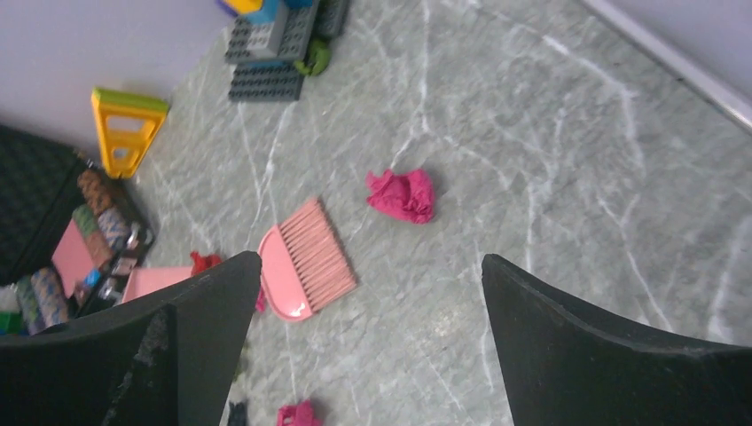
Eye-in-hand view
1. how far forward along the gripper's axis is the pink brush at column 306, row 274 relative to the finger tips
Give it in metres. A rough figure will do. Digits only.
0.14
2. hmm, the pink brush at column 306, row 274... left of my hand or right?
left
